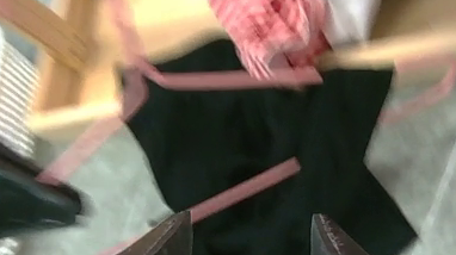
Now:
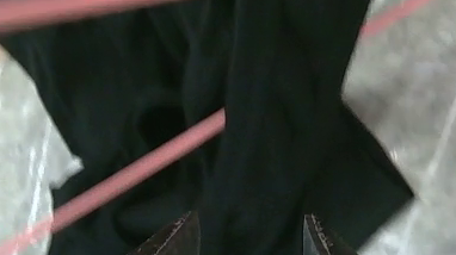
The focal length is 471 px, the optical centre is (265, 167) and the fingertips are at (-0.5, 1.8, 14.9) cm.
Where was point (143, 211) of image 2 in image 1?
[227, 237]
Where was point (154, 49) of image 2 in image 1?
[240, 132]
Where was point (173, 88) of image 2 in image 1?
[254, 155]
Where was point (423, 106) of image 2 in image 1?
[423, 176]
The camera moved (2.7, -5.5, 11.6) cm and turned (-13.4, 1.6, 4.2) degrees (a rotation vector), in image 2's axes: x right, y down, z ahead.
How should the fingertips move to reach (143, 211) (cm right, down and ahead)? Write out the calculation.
In image 1: (227, 237)
Lens distortion: small
Corrected for the turn = (227, 237) rotated by (13.4, -1.6, -4.2) degrees = (215, 129)
Disparity in y = 129 - 211 = -82 px
Pixels from centre = 129 - 167 = -38 px
Depth = (focal length * move down - pixels from centre * move ahead) / disparity = (471 * (-5.5) - (-38) * 11.6) / (-82) = (-2590.5 - (-440.8)) / (-82) = -2149.7 / (-82) = 26.2 cm
Right of the camera = (x - centre x) * depth / focal length = (143 - 265) * 26.2 / 471 = -6.8 cm
Down from the camera = (y - centre y) * depth / focal length = (211 - 167) * 26.2 / 471 = 2.4 cm
Offset = (right, down, depth) - fingertips = (-6.8, 2.4, 26.2) - (-0.5, 1.8, 14.9) = (-6.3, 0.6, 11.3) cm
Is that point where the fingertips would close? no
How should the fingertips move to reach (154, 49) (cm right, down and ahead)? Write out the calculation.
In image 1: (240, 132)
Lens distortion: small
Corrected for the turn = (240, 132) rotated by (13.4, -1.6, -4.2) degrees = (218, 20)
Disparity in x = 218 - 154 = 64 px
Pixels from centre = 218 - 265 = -47 px
Depth = (focal length * move right - pixels from centre * move ahead) / disparity = (471 * 2.7 - (-47) * 11.6) / 64 = (1271.7 - (-545.2)) / 64 = 1816.9 / 64 = 28.4 cm
Right of the camera = (x - centre x) * depth / focal length = (154 - 265) * 28.4 / 471 = -6.7 cm
Down from the camera = (y - centre y) * depth / focal length = (49 - 167) * 28.4 / 471 = -7.1 cm
Offset = (right, down, depth) - fingertips = (-6.7, -7.1, 28.4) - (-0.5, 1.8, 14.9) = (-6.2, -8.9, 13.5) cm
Is that point where the fingertips would close? no
